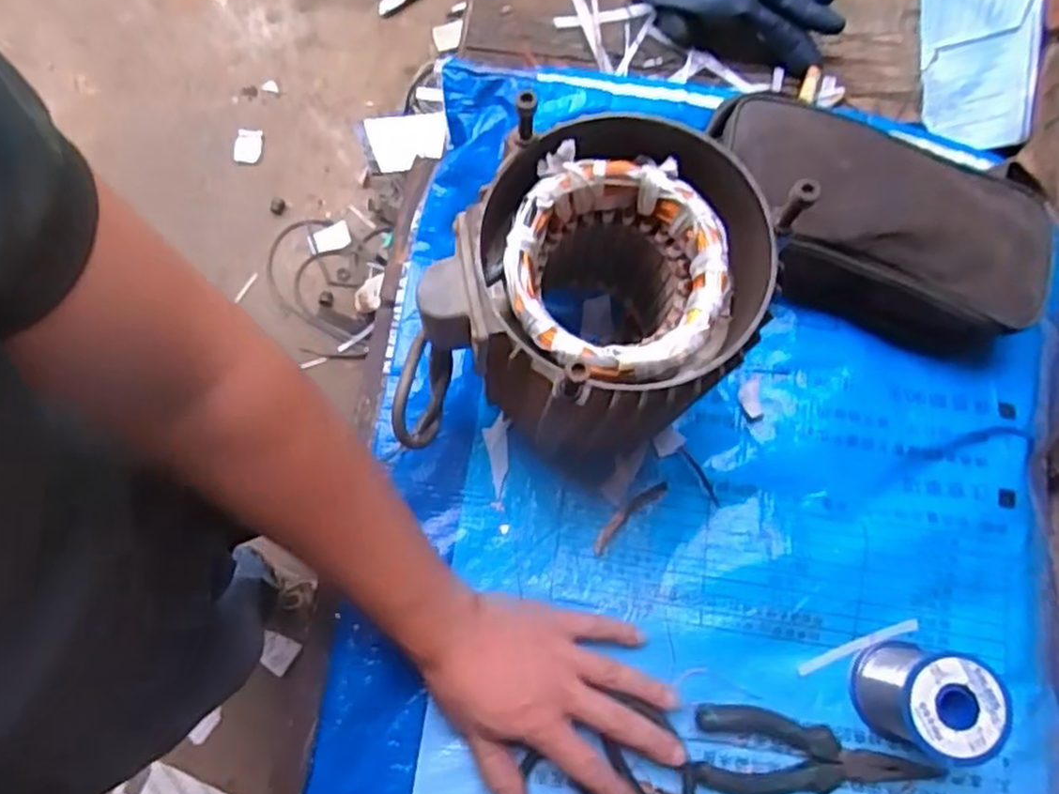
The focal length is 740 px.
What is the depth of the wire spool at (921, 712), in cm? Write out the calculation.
Opposite edges: (852, 701), (1010, 701)
True span ≈ 10.0 cm
Apparent span = 1010 - 852 = 158 px
Depth = focal length × true span / apparent span = 740 × 10.0 / 158 = 46.8 cm
